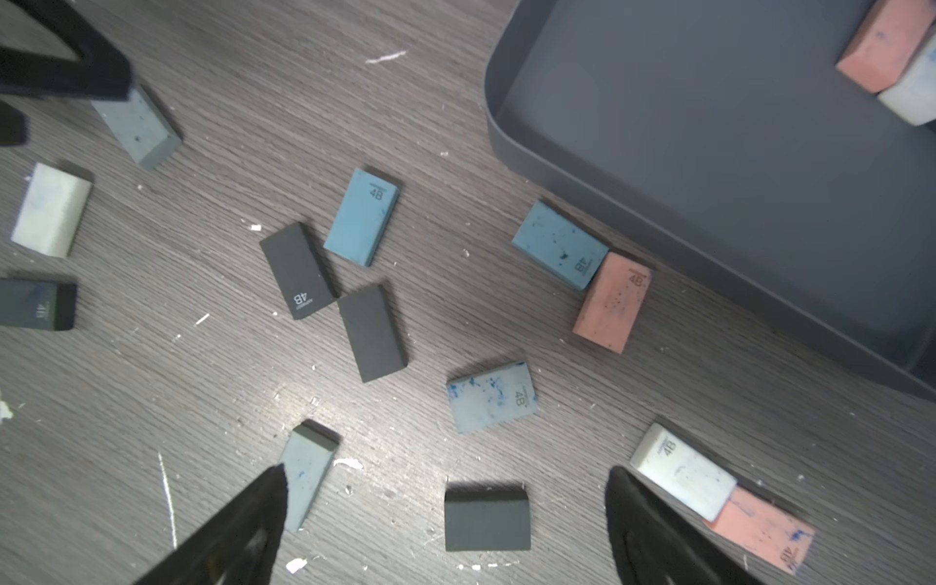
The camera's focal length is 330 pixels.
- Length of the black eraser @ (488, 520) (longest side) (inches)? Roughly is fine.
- Looks like 2 inches.
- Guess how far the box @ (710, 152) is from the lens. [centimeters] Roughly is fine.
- Looks like 17 centimeters.
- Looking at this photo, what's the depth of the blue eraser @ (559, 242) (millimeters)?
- Roughly 170 millimeters.
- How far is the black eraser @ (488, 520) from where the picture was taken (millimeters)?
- The depth is 169 millimeters.
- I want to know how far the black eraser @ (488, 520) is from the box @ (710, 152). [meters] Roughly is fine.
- The distance is about 0.22 meters.
